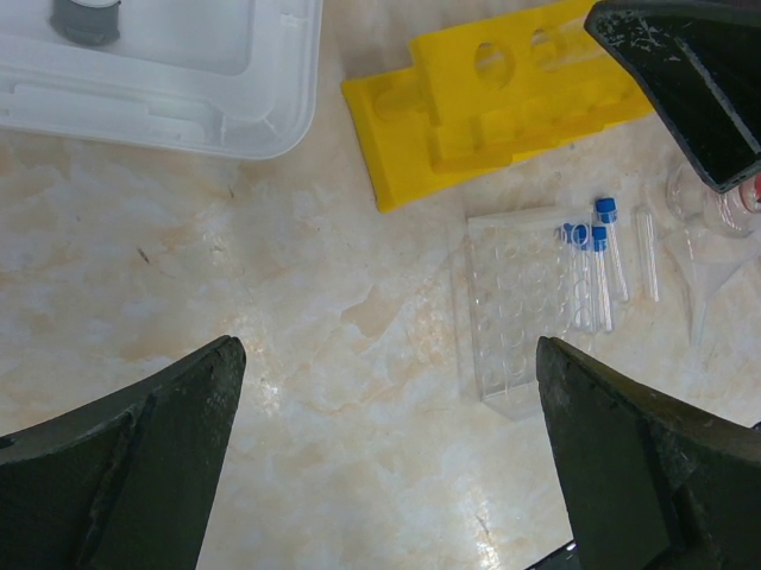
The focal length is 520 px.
In the picture, does the blue cap at column 604, row 204 sit to the left or to the right of the jaws of the gripper?
right
Name the horizontal direction in the image that the funnel at column 710, row 255 should be moved to align with the gripper.
left
